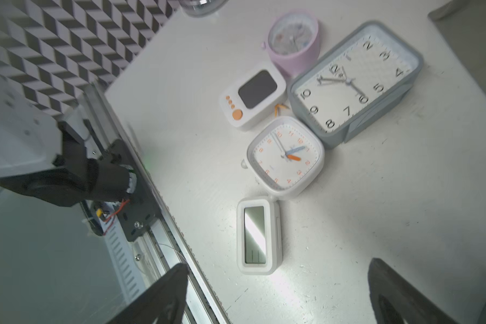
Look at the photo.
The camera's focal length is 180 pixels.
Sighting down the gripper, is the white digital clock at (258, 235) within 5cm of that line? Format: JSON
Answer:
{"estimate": false}
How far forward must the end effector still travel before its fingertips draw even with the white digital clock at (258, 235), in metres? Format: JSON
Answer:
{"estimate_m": 0.109}
